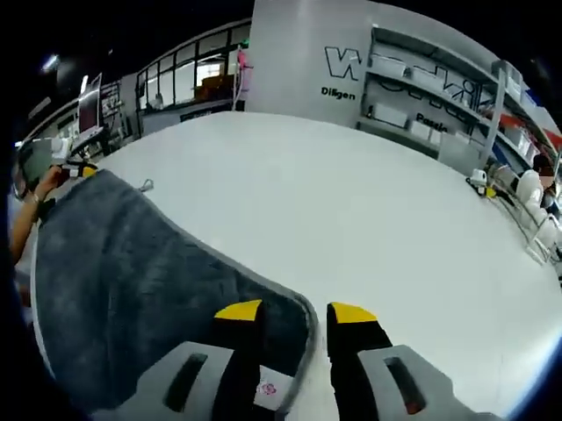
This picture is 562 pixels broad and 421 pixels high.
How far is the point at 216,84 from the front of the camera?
240.4 centimetres

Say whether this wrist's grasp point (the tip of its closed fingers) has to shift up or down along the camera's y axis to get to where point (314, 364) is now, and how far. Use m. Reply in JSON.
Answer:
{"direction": "down", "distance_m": 0.050}

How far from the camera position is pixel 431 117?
1.63 meters

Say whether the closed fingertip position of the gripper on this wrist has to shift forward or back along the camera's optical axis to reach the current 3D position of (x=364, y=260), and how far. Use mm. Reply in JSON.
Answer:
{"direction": "forward", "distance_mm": 57}

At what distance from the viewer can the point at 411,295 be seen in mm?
150

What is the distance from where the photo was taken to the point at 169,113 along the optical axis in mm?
1722

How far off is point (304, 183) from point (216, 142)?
327 millimetres

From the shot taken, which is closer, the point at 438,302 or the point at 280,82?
the point at 438,302

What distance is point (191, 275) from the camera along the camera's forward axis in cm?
14.9

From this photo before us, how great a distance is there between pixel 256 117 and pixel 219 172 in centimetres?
64.9

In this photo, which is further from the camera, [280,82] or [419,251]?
[280,82]

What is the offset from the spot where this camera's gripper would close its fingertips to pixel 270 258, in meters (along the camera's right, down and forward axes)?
(-0.031, -0.016, 0.052)

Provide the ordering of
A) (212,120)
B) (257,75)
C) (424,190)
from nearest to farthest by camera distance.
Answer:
(424,190)
(212,120)
(257,75)

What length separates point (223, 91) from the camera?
2.33 m

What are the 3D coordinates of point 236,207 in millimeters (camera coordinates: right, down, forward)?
(-72, -14, 240)

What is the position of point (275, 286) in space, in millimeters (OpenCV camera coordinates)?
(-13, 59, 152)

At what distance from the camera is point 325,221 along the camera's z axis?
231mm

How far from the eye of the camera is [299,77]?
2.05 meters

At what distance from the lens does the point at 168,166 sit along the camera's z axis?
34.1cm

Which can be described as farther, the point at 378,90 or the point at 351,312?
the point at 378,90

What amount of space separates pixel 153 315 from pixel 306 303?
13.4 centimetres

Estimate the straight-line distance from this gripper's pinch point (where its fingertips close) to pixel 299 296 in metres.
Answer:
0.02

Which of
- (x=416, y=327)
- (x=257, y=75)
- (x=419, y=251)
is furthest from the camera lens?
(x=257, y=75)

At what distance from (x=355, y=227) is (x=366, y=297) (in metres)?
0.10

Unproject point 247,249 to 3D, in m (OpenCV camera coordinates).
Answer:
(-0.045, 0.032, 0.185)

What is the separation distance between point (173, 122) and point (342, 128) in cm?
218.3

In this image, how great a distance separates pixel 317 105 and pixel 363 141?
6.870 ft
